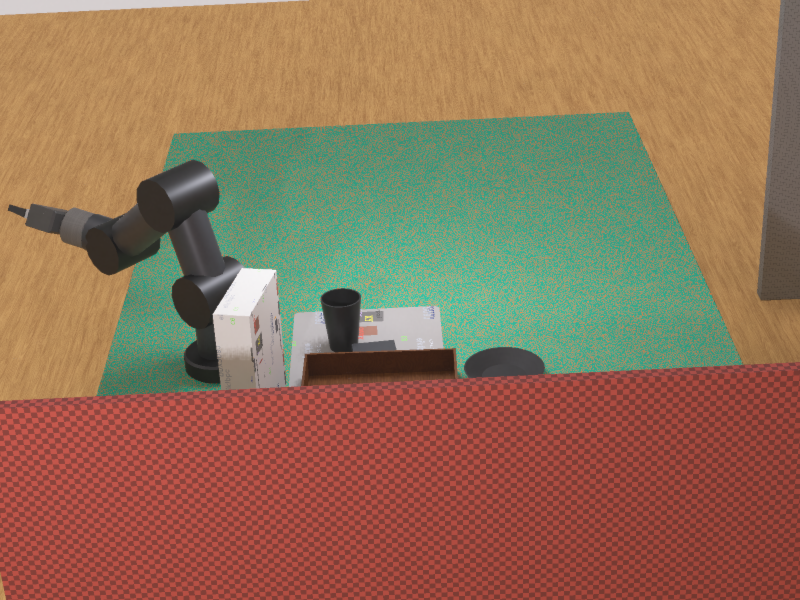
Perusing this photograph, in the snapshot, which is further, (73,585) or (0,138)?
(0,138)

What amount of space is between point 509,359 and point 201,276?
57.0 centimetres

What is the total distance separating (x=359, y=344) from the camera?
2.708 m

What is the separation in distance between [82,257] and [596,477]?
2.894 m

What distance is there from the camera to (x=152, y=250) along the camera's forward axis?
2.895 m

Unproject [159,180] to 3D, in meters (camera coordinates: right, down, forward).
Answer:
(-0.411, -0.204, 2.539)

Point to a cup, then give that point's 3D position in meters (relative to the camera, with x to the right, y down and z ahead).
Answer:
[341,317], at (-0.106, 0.032, 2.690)

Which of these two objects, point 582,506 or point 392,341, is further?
point 392,341

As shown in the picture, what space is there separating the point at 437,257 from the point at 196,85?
120.16 inches

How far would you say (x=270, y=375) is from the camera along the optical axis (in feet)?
8.336

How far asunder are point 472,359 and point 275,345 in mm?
359

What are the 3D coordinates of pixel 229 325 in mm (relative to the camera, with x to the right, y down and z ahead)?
(-277, 41, 2412)

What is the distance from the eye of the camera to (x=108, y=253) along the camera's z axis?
2841 millimetres

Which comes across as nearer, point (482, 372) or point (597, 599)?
point (597, 599)

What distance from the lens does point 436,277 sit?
2991 mm

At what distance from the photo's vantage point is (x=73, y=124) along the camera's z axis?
18.252 feet

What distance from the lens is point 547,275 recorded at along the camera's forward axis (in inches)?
117.28

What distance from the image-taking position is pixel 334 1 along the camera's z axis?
682.7 centimetres
